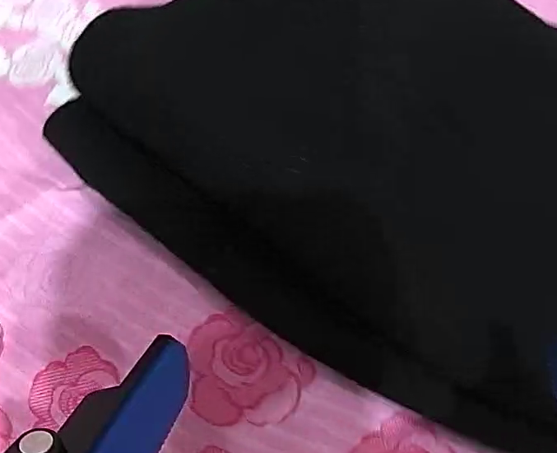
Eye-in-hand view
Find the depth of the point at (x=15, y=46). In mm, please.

182

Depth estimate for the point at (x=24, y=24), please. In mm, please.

188

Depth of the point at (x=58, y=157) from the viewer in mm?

161

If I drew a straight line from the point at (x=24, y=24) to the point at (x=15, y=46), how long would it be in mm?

14

